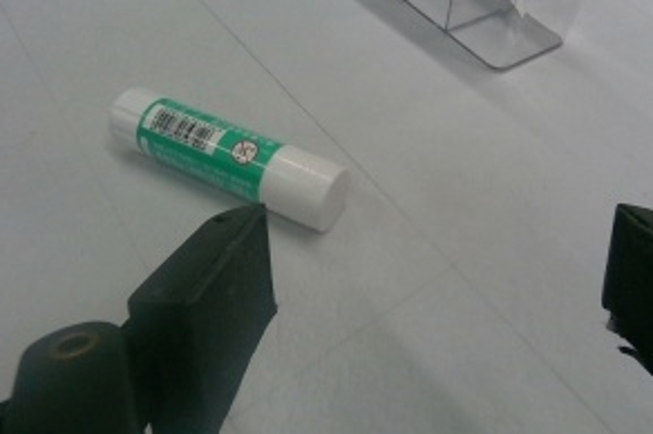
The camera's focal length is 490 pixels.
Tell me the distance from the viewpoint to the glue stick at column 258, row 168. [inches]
The glue stick at column 258, row 168 sits about 6.9 inches away.
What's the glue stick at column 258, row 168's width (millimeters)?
Roughly 24 millimeters.
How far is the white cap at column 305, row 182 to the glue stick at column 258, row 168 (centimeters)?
Around 1.8 centimeters, point to point.
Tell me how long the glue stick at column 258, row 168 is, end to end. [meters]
I make the glue stick at column 258, row 168 about 0.098 meters.
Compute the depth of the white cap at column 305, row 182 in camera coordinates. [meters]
0.174 meters from the camera.
